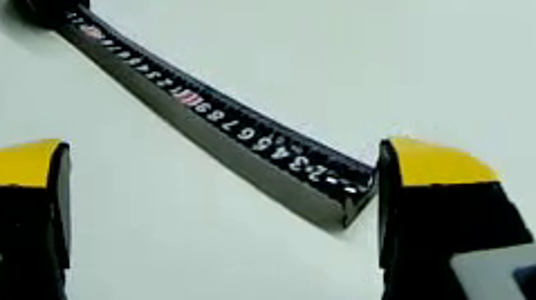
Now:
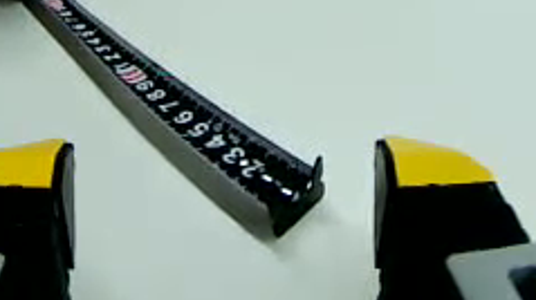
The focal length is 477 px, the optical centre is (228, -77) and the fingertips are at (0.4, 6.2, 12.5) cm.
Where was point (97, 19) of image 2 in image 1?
[140, 47]
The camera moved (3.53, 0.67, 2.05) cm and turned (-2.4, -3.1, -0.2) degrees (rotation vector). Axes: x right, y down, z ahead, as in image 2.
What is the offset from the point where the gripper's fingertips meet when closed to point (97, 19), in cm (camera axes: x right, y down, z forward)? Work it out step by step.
In image 1: (140, 47)
Lens distortion: small
Without the rotation = (140, 47) rotated by (2.4, 3.1, 0.2) degrees = (167, 25)
Parallax in x = 167 - 97 = 70 px
Pixels from centre = 167 - 228 = -61 px
Depth = (focal length * move right - pixels from centre * move ahead) / parallax = (477 * 3.53 - (-61) * 2.05) / 70 = (1683.81 - (-125.05)) / 70 = 1808.86 / 70 = 25.8 cm
Right of the camera ≈ -7.3 cm
Down from the camera ≈ 5.4 cm
Offset = (right, down, depth) - fingertips = (-7.3, 5.4, 25.8) - (0.4, 6.2, 12.5) = (-7.7, -0.8, 13.3) cm
Would the fingertips close on that exact spot? no
